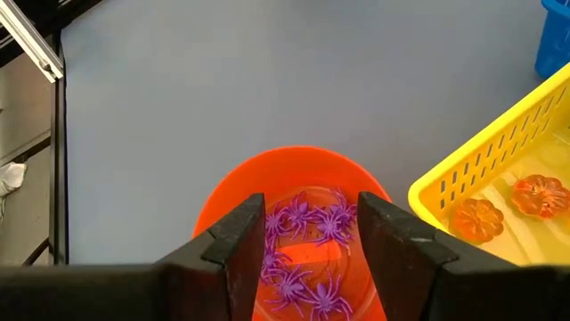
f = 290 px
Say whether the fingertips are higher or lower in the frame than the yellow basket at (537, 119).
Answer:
lower
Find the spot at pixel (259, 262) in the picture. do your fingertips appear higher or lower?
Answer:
higher
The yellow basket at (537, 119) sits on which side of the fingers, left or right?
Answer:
right
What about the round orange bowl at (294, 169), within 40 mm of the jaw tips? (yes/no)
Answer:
no
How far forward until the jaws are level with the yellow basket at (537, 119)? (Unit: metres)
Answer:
around 0.04 m
